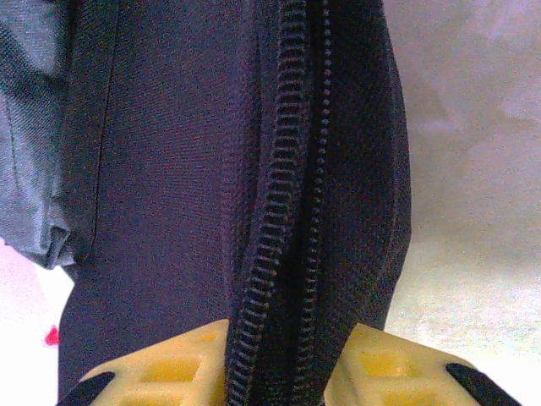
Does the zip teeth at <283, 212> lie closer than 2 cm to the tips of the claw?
No.
